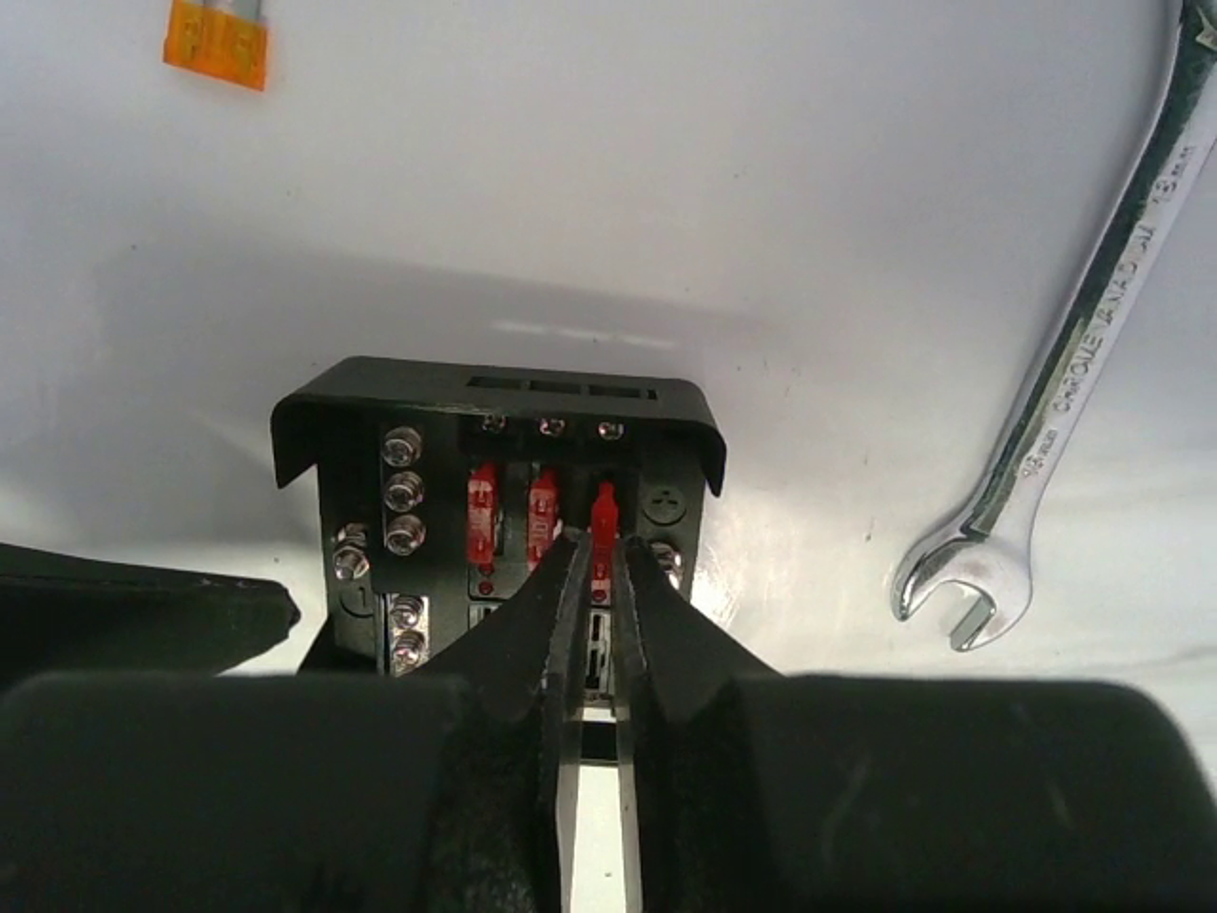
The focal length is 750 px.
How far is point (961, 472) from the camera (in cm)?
17.9
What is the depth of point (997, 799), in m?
0.031
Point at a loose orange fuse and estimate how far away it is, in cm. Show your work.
Location: (213, 40)
Opposite edges: (164, 45), (269, 45)
Size in pixels = 269 - 164 = 105 px
Physical size ≈ 2.0 cm
Distance = focal length × physical size / size in pixels = 750 × 2.0 / 105 = 14.3 cm
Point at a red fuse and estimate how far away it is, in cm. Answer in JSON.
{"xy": [603, 510], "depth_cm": 15.1}
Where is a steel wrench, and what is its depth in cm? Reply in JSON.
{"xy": [1065, 364], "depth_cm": 16.7}
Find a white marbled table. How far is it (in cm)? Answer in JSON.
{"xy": [761, 191], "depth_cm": 15.7}
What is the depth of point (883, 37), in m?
0.146
